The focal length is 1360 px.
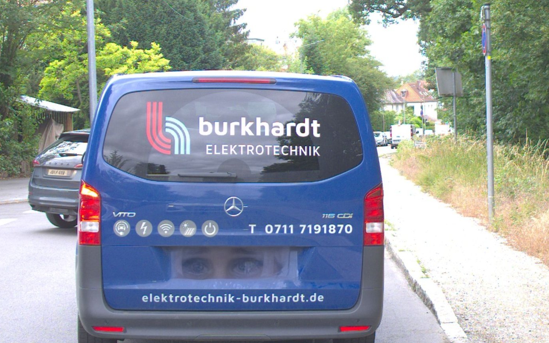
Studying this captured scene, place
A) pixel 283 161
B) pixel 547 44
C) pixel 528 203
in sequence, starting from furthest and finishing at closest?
pixel 547 44
pixel 528 203
pixel 283 161

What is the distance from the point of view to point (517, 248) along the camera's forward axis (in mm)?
15103

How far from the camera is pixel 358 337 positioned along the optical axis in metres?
7.67

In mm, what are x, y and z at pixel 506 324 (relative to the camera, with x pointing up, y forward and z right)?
(-1137, 10170, 1736)

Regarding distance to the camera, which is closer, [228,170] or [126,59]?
[228,170]

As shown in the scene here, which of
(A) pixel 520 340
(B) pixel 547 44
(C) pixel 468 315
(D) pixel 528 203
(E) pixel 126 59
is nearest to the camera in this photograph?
(A) pixel 520 340

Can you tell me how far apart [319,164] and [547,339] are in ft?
9.30

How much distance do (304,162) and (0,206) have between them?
18.2 meters

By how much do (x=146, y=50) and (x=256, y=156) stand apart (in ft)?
155

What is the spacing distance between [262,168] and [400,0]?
219ft

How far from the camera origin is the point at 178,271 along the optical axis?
7.59m

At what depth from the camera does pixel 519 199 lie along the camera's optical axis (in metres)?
18.2

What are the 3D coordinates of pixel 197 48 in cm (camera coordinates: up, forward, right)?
(532, 5884, -335)

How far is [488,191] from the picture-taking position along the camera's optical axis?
20132mm

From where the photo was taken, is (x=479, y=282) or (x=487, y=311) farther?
(x=479, y=282)

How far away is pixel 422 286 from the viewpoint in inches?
491

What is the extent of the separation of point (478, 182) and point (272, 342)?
14249mm

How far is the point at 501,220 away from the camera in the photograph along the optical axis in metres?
17.3

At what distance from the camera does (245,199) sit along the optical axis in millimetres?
7611

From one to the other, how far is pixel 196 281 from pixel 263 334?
1.57ft

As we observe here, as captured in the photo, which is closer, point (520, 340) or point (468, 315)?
point (520, 340)

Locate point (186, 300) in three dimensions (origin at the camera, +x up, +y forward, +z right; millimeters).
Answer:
(-712, 7565, -490)

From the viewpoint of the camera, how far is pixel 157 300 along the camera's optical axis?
760cm
